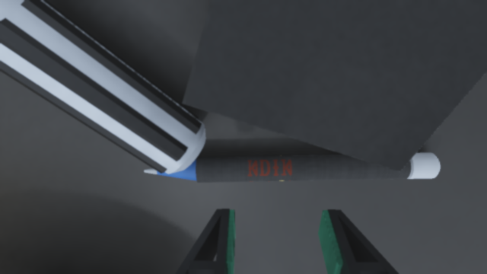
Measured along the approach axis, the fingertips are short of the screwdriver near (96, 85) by 5mm.
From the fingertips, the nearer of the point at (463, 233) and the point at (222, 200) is the point at (222, 200).
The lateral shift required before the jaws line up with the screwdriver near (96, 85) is 50mm to the left.
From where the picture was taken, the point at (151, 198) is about 131mm away.
